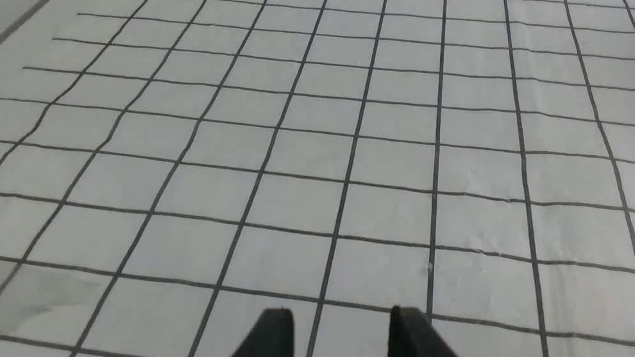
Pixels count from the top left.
Tell me whether the point at column 315, row 288 is closer to the camera than the point at column 526, row 84.
Yes
Depth to the point at column 157, row 291, please. Reply in plain English.
Along the camera's viewing axis, the point at column 157, row 291 is 25.5 centimetres out.
Between the point at column 564, row 154 and the point at column 405, row 226, what's the distance? Reply in plain English.
Straight-line distance, the point at column 564, row 154 to the point at column 405, row 226: 11.1 centimetres.
Hey, which is nearer the camera, the point at column 86, row 47 or the point at column 564, row 154? Reply in plain English.
Weighing the point at column 86, row 47 against the point at column 564, row 154 for camera distance, the nearer is the point at column 564, row 154.
Report the depth difference of the point at column 548, row 112 with respect to the point at column 405, row 226. Reply in plain English.
Along the depth axis, the point at column 548, row 112 lies beyond the point at column 405, row 226 by 7.3 centimetres.
